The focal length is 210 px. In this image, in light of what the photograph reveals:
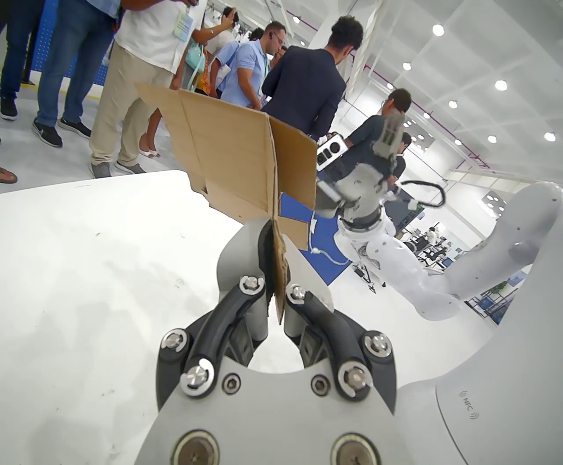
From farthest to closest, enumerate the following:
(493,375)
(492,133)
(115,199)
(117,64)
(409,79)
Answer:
(409,79) > (492,133) > (117,64) > (115,199) > (493,375)

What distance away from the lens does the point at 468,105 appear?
427.3 centimetres

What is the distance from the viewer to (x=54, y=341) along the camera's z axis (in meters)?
0.225

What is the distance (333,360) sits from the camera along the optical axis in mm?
63

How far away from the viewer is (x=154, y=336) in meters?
0.298

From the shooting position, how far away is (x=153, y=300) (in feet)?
1.105

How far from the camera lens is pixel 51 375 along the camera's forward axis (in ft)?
0.662

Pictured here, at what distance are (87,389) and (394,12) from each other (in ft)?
20.407

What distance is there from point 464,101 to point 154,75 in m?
6.126

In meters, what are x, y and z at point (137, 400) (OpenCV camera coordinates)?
(-0.161, 0.190, 0.233)

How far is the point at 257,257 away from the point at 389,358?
2.56 inches

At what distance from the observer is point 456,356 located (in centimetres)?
304.7

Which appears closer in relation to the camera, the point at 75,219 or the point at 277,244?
the point at 277,244

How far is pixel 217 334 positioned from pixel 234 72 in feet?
8.156

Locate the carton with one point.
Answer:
[233, 153]

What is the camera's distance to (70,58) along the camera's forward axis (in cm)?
127.0

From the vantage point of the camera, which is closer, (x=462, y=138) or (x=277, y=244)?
(x=277, y=244)

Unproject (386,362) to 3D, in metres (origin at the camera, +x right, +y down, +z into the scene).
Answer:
(0.036, 0.040, 0.065)
